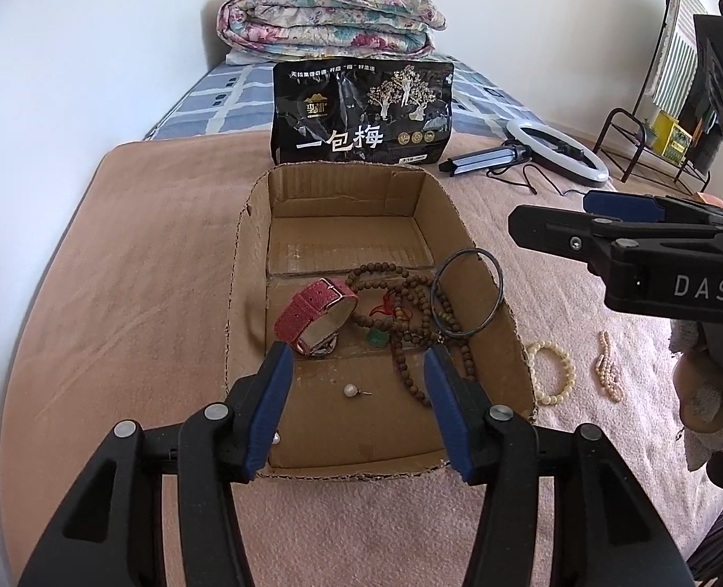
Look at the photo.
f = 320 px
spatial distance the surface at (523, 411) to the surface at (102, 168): 575 mm
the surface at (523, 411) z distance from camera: 167 mm
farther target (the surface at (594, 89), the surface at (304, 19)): the surface at (594, 89)
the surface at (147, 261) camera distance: 267 mm
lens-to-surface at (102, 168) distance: 335 mm
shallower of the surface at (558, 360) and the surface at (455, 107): the surface at (558, 360)
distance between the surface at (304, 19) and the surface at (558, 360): 1067 mm
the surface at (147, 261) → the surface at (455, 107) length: 722 mm
